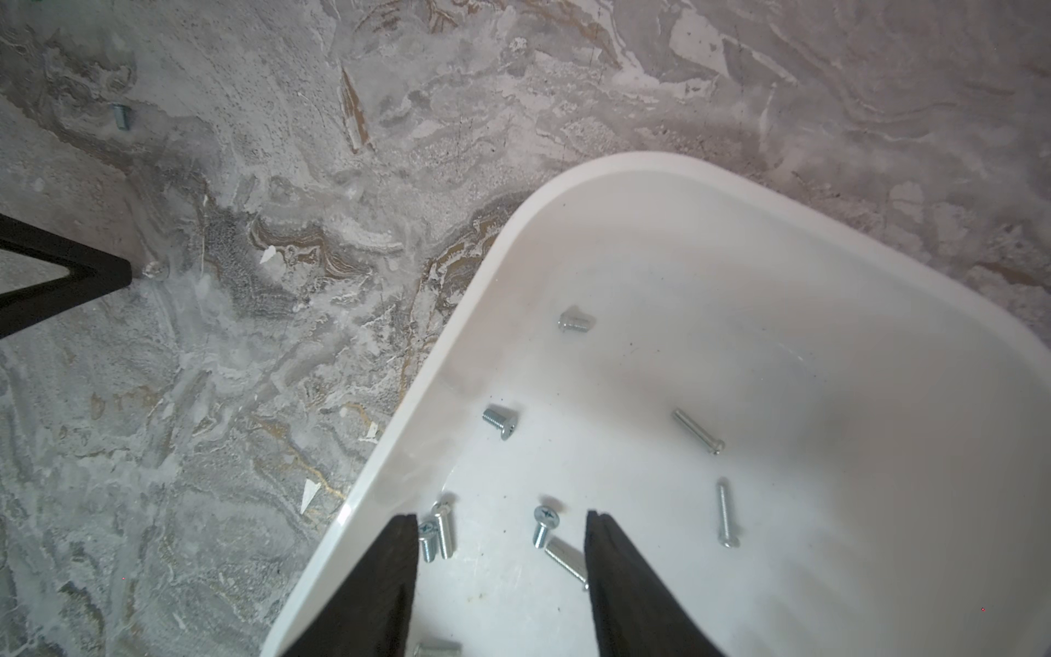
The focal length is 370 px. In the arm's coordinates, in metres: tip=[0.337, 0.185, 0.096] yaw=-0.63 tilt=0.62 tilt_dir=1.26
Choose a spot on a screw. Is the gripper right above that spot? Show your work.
Screw: pixel (505, 422)
Where the gripper would land: (545, 458)
Error right in the picture ≈ -0.019 m
Error up in the picture ≈ 0.016 m
Picture right, in the arm's axes = (cos(yaw), sin(yaw)) = (cos(-0.63), sin(-0.63)) = (0.808, -0.589)
Picture up, in the arm's axes = (-sin(yaw), cos(yaw)) = (0.589, 0.808)
Move = error right * picture right + error up * picture up = -0.019 * (0.808, -0.589) + 0.016 * (0.589, 0.808) = (-0.006, 0.024) m
Target = tip + move = (0.337, 0.185) + (-0.006, 0.024) = (0.331, 0.209) m
Length of the move = sqrt((-0.006)^2 + 0.024^2) = 0.025 m
Lined up (within 0.02 m)? 0.025 >= 0.02, so no
